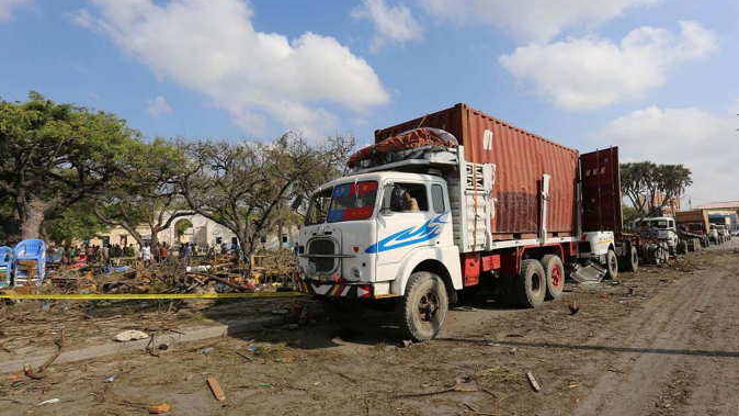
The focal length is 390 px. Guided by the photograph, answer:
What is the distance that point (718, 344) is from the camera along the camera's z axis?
5.38 metres

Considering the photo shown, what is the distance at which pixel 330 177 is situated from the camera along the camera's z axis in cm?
2125

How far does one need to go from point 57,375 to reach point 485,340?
571 cm

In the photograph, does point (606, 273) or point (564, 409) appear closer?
point (564, 409)

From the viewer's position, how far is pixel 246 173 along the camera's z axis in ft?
64.6

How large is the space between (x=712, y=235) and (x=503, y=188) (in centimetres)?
3609

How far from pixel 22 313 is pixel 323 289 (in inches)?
238

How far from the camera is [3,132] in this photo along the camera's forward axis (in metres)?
14.2

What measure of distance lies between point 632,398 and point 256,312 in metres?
6.29

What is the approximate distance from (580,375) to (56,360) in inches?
257

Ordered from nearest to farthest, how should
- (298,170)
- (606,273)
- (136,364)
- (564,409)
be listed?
(564,409)
(136,364)
(606,273)
(298,170)

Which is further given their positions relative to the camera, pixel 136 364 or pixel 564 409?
pixel 136 364

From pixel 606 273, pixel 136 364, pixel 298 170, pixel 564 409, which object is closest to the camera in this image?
pixel 564 409

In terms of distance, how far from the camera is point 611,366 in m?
4.66

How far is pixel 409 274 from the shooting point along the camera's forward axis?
5786 millimetres

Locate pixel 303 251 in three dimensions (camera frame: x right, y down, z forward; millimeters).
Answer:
(-1098, 725, 6437)

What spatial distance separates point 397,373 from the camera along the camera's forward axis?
4.67 meters

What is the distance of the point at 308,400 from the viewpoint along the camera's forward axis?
4000 millimetres

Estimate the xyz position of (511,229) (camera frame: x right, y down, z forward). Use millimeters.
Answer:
(2924, 450, 8025)

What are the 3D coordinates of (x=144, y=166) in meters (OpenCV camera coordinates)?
(-10.29, -1.90, 17.71)

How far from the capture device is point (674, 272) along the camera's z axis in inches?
561

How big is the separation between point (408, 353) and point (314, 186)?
16.1 meters

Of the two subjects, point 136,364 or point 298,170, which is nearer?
point 136,364
